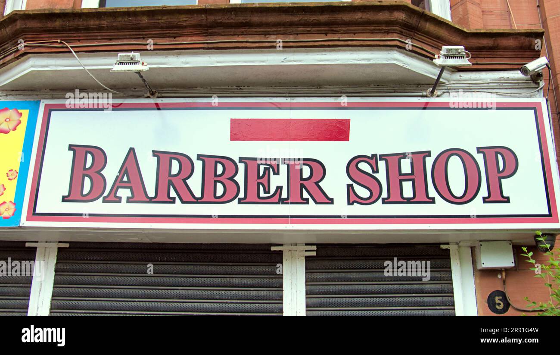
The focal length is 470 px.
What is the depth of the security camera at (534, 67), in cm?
491.0
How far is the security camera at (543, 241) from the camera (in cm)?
470.7
